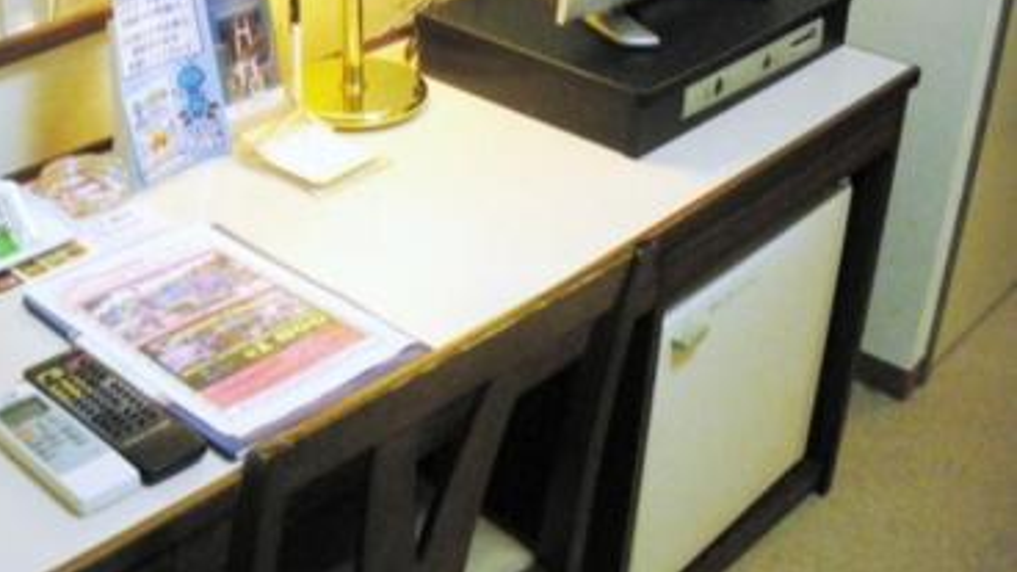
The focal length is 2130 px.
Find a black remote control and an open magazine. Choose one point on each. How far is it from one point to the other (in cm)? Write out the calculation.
Black remote control: pixel (117, 413), depth ≈ 175.8 cm
Open magazine: pixel (219, 332), depth ≈ 186.0 cm
Difference across the image ≈ 9.7 cm
Depth difference = 186.0 - 175.8 = 10.2 cm
Distance = √(difference across the image² + depth difference²) = √(9.7² + 10.2²) = 14.1 cm
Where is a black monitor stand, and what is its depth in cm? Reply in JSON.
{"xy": [623, 75], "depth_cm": 216.7}
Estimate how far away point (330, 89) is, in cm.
231.9
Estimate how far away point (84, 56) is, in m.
2.210
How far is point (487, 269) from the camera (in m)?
1.976
